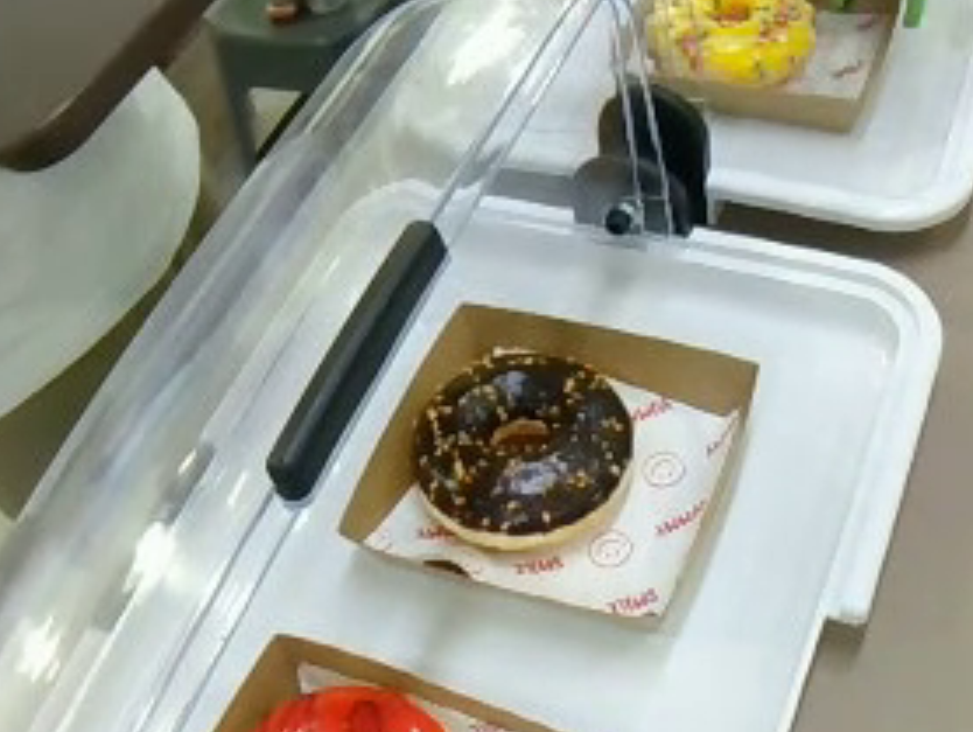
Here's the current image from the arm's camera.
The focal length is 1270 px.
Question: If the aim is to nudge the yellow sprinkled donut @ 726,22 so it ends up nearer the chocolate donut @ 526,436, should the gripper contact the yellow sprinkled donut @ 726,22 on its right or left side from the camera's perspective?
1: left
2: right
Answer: 2

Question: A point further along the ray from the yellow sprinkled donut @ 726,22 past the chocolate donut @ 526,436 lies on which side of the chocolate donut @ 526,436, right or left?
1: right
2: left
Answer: 2

